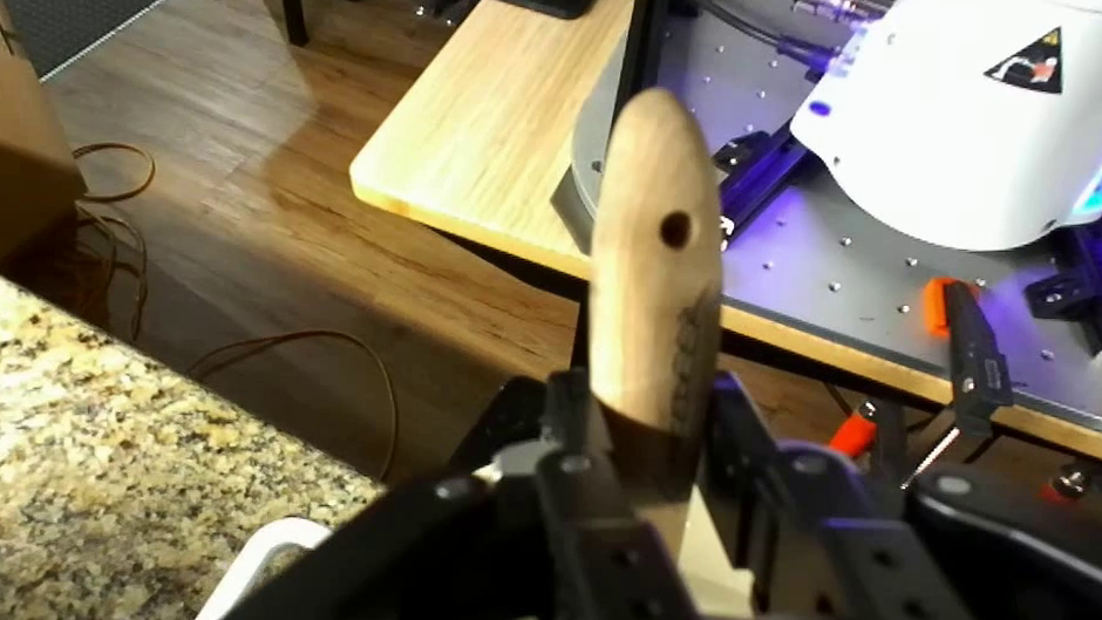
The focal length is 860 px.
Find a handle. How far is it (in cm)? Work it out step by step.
Position in the image: (655, 284)
Opposite edges: (587, 318), (718, 323)
Span in pixels = sqrt((718 - 587)**2 + (323 - 318)**2) = 131 px
Actual span ~ 2.2 cm
Depth = focal length * actual span / span in pixels = 860 * 2.2 / 131 = 14.4 cm
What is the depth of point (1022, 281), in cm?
51.3
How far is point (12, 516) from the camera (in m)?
0.448
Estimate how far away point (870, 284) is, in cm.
50.9
